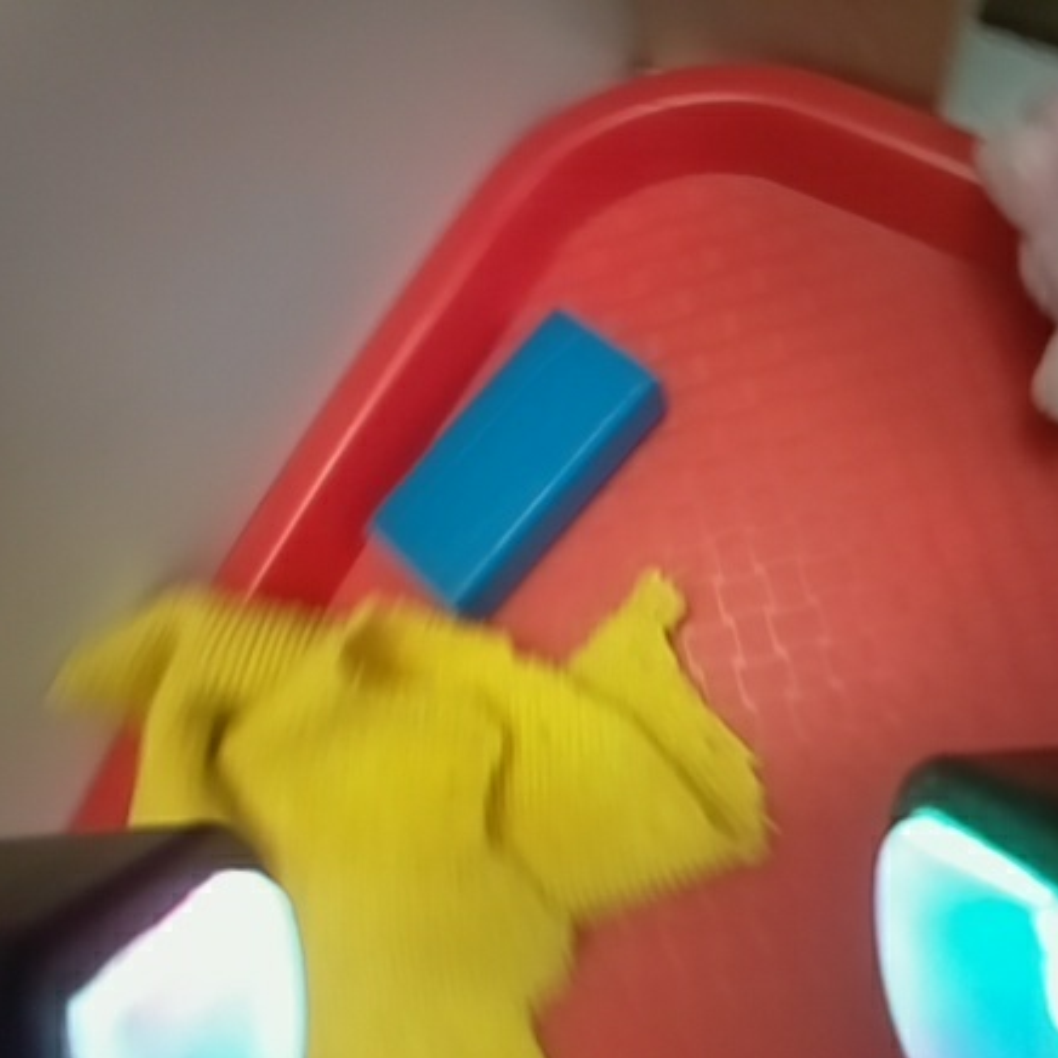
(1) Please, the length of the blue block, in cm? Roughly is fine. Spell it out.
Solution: six centimetres
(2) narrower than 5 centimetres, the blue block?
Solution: yes
